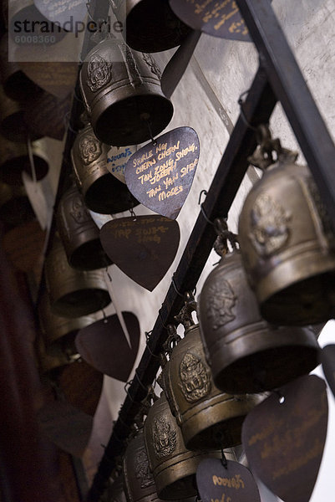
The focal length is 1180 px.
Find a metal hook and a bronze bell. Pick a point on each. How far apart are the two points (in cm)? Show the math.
Metal hook: at (242, 111), depth ≈ 100.5 cm
Bronze bell: at (247, 332), depth ≈ 94.4 cm
Gap in the image plane ≈ 18.4 cm
Depth gap = 100.5 - 94.4 = 6.1 cm
Total distance = √(gap in the image plane² + depth gap²) = √(18.4² + 6.1²) = 19.4 cm
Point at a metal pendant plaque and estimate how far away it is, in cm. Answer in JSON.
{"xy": [164, 171], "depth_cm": 114.2}
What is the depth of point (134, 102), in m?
1.218
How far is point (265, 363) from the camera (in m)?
0.988
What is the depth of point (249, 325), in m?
0.945
